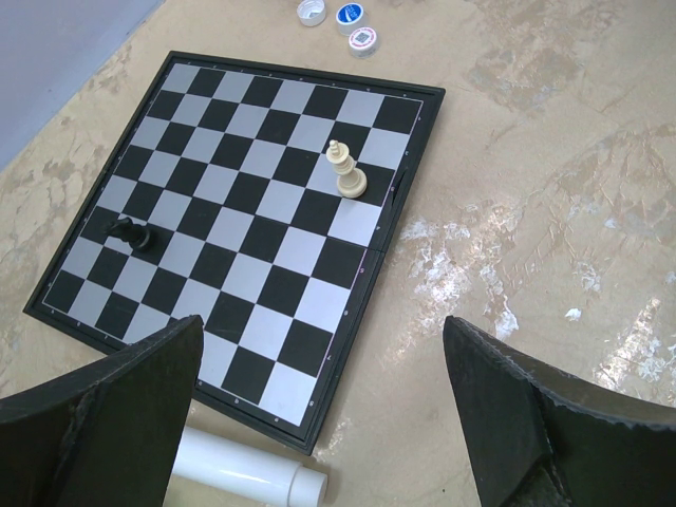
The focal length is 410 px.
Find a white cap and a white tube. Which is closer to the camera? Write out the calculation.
White cap: at (364, 41), depth ~ 40.8 cm
White tube: at (217, 462), depth ~ 29.1 cm
Compare the depths: 29.1 < 40.8
Closer to the camera: white tube
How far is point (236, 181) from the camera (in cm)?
37.7
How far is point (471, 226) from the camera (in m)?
0.333
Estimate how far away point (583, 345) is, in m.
0.286
